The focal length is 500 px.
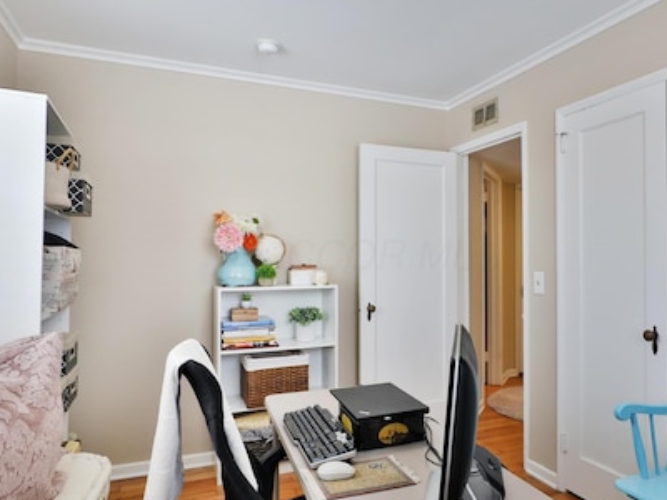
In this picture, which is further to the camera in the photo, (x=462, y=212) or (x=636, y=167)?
(x=462, y=212)

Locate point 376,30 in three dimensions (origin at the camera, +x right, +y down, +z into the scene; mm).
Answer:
(239, -1171, 2696)

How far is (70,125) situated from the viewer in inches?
124

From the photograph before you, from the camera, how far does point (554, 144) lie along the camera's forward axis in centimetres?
279

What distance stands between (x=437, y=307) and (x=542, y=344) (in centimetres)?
93

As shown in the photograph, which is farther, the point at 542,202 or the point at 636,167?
the point at 542,202

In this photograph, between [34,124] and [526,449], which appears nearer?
[34,124]

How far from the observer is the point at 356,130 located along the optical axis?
3.69m

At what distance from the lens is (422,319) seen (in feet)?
12.0

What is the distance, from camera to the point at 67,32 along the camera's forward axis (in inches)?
116

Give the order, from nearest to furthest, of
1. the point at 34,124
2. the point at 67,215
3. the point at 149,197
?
the point at 34,124 < the point at 67,215 < the point at 149,197

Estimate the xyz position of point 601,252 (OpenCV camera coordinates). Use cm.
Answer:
(139, 1, 246)

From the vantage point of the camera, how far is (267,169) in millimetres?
3482

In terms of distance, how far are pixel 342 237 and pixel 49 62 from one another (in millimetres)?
2018

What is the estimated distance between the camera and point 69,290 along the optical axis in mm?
2618

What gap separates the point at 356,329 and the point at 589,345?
63.8 inches

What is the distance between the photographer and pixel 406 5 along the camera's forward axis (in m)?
2.40

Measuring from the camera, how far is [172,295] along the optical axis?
3284 millimetres

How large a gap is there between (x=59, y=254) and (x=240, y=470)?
5.32ft

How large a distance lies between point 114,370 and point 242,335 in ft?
2.59

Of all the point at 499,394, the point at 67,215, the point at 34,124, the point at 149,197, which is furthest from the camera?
the point at 499,394

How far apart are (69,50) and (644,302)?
11.2 ft

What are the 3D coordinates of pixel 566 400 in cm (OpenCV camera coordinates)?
(131, 85, 269)
